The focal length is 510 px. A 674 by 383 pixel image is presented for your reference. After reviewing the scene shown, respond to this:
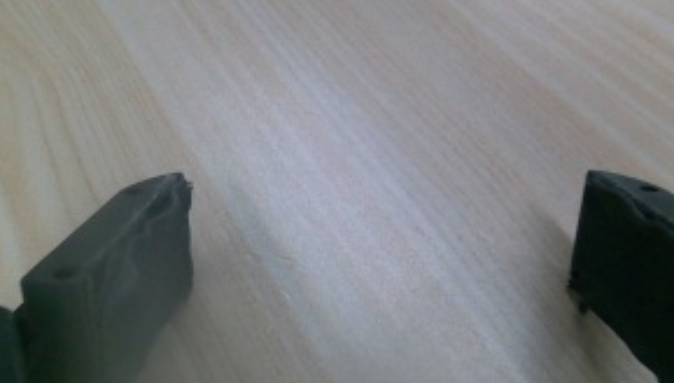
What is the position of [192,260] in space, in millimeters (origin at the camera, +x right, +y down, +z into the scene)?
(-30, 14, 106)

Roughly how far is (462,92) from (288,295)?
0.065 m

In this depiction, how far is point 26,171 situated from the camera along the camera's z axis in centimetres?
11.7

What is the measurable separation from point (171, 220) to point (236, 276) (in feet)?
0.105

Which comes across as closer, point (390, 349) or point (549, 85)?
point (390, 349)

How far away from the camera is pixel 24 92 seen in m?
0.127

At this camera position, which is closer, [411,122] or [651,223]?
[651,223]

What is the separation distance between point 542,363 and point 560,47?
0.081 m

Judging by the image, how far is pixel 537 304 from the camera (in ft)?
0.334

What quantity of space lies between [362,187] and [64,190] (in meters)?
0.068

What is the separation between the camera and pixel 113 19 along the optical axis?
0.453 feet

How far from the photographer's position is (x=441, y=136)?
0.119 metres

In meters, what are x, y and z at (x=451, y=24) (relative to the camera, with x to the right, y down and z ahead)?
(0.031, -0.045, 0.136)

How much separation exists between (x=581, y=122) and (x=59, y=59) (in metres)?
0.134

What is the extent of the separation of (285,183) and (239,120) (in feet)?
0.070

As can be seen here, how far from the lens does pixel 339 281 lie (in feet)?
0.342

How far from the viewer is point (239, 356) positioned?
3.86 inches

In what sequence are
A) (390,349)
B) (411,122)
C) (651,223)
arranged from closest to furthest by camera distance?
(651,223) < (390,349) < (411,122)

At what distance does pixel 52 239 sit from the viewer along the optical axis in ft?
0.357

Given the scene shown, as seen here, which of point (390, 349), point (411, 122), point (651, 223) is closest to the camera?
point (651, 223)

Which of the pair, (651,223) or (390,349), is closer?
(651,223)

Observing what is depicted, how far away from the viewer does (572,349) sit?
0.098 meters

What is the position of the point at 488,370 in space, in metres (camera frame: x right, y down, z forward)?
(0.029, 0.033, 0.096)
